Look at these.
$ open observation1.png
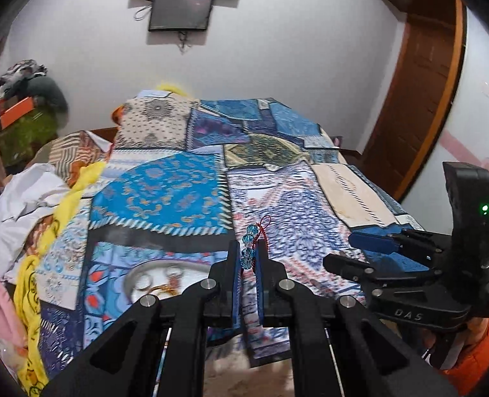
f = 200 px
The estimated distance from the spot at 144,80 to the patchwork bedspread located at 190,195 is 1.301 m.
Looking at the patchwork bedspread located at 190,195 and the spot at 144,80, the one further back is the spot at 144,80.
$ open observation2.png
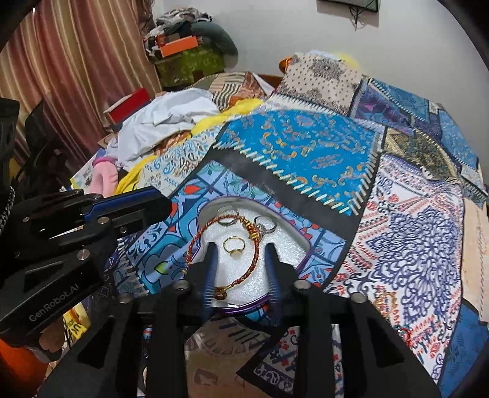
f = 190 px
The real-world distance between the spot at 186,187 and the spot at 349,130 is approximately 0.303 m.
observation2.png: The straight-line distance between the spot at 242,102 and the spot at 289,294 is 0.538 m.
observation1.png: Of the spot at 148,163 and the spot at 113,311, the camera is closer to the spot at 113,311.
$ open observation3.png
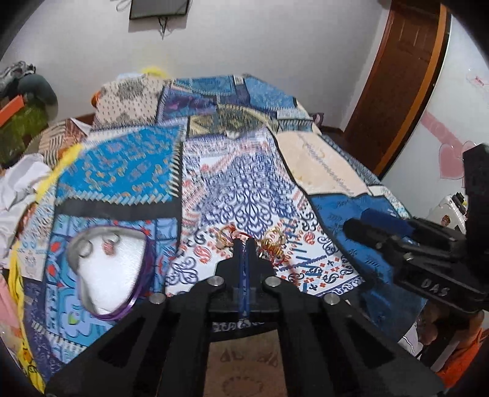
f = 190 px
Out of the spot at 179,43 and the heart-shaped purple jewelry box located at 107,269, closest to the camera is the heart-shaped purple jewelry box located at 107,269.
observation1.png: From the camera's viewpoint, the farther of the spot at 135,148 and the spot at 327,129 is the spot at 327,129.
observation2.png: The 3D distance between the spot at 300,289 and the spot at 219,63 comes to 1.791 m.
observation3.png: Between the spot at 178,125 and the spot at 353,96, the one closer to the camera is the spot at 178,125.
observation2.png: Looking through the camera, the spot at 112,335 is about 0.043 m away.
